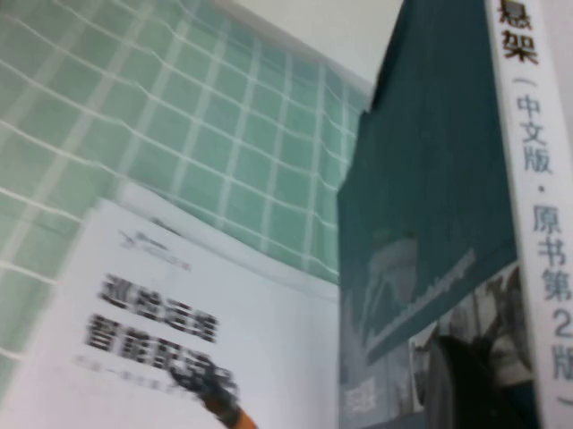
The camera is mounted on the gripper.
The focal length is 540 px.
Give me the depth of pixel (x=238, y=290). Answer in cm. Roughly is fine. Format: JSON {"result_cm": 36}
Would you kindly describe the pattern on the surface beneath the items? It has a grid of pale lines dividing it into green squares.
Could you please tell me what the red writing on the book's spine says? The writing on the spine is actually black rather than red, and the visible part reads "悬架(中文版·原书第2版)".
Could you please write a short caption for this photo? A book and a printed white document with Chinese text rest on a green surface with a pale grid.
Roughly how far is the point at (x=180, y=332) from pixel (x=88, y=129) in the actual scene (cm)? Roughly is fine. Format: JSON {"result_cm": 15}
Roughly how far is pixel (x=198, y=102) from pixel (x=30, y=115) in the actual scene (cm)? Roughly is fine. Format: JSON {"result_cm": 14}
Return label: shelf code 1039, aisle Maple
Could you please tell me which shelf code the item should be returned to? Shelf code 1039
